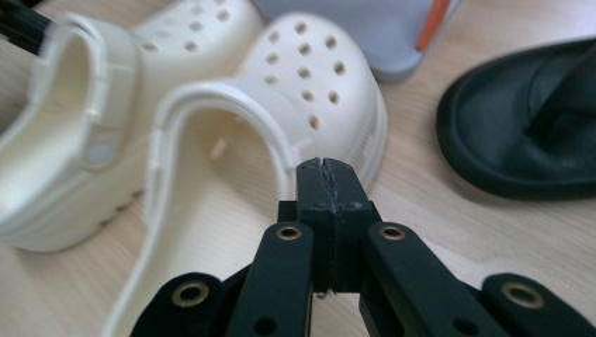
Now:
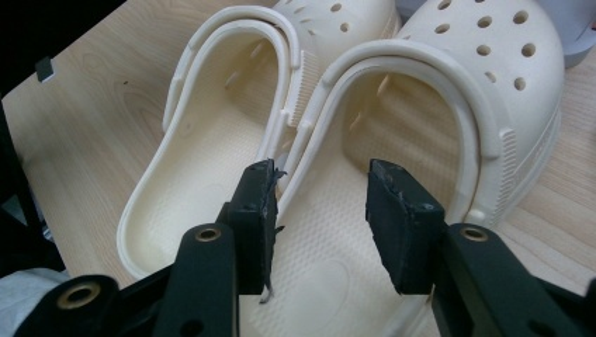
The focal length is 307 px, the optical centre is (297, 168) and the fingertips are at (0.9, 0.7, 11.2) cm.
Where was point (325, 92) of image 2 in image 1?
[162, 135]
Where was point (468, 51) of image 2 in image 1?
[293, 75]
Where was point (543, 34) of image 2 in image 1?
[352, 56]
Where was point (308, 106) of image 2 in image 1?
[154, 147]
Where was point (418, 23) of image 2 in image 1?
[253, 55]
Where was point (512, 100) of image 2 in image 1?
[327, 113]
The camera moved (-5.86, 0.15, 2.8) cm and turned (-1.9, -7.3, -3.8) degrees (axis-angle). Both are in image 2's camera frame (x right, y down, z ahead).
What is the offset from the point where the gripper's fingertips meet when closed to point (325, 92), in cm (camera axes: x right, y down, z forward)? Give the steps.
Same point in image 1: (162, 135)
Lens distortion: small
With the camera's turn undone = (162, 135) rotated by (1.9, 7.3, 3.8) degrees = (209, 119)
Parallax in x = 209 − 325 = -116 px
Pixels from centre = 209 − 297 = -88 px
Depth = (focal length × move right − pixels from centre × move ahead) / parallax = (307 × (-5.86) − (-88) × 2.8) / (-116) = (-1799.02 − (-246.4)) / (-116) = -1552.62 / (-116) = 13.4 cm
Right of the camera = (x − centre x) × depth / focal length = (325 − 297) × 13.4 / 307 = 1.2 cm
Down from the camera = (y − centre y) × depth / focal length = (92 − 168) × 13.4 / 307 = -3.3 cm
Offset = (right, down, depth) − fingertips = (1.2, -3.3, 13.4) − (0.9, 0.7, 11.2) = (0.3, -4.0, 2.2) cm
Would the fingertips close on that exact spot? no
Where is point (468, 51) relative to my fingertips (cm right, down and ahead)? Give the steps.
Same point in image 1: (293, 75)
Lens distortion: small
With the camera's turn undone = (293, 75) rotated by (1.9, 7.3, 3.8) degrees = (339, 64)
Parallax in x = 339 − 468 = -129 px
Pixels from centre = 339 − 297 = 42 px
Depth = (focal length × move right − pixels from centre × move ahead) / parallax = (307 × (-5.86) − 42 × 2.8) / (-129) = (-1799.02 − 117.6) / (-129) = -1916.62 / (-129) = 14.9 cm
Right of the camera = (x − centre x) × depth / focal length = (468 − 297) × 14.9 / 307 = 8.3 cm
Down from the camera = (y − centre y) × depth / focal length = (51 − 168) × 14.9 / 307 = -5.7 cm
Offset = (right, down, depth) − fingertips = (8.3, -5.7, 14.9) − (0.9, 0.7, 11.2) = (7.4, -6.4, 3.7) cm
Would the fingertips close on that exact spot? no
